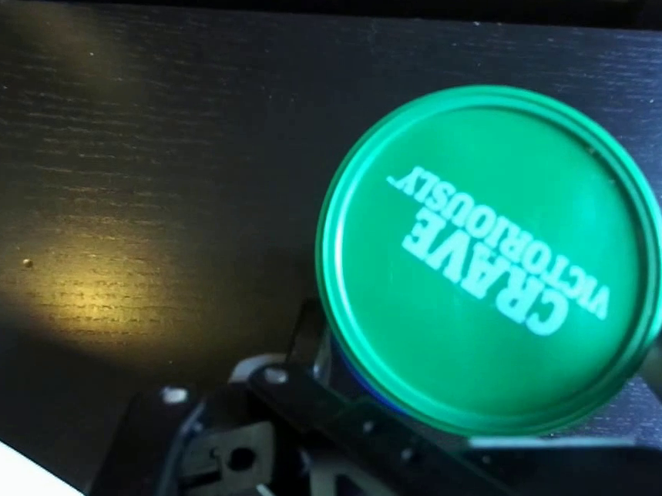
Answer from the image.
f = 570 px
Taking depth into account, the spot at pixel x=525, y=222 and the spot at pixel x=595, y=350 are 3.6 centimeters apart.
The distance from the camera to the spot at pixel x=581, y=98 is 28.6 centimeters.
As the crow flies, the spot at pixel x=409, y=299 to the spot at pixel x=391, y=60 is 18.7 centimeters.
Of the spot at pixel x=391, y=60 and the spot at pixel x=595, y=350, the one nearer the lens is the spot at pixel x=595, y=350.
The photo places the spot at pixel x=634, y=311 at a depth of 13.5 centimeters.
The z-distance from the camera to the spot at pixel x=525, y=222 is 14.1 centimeters.
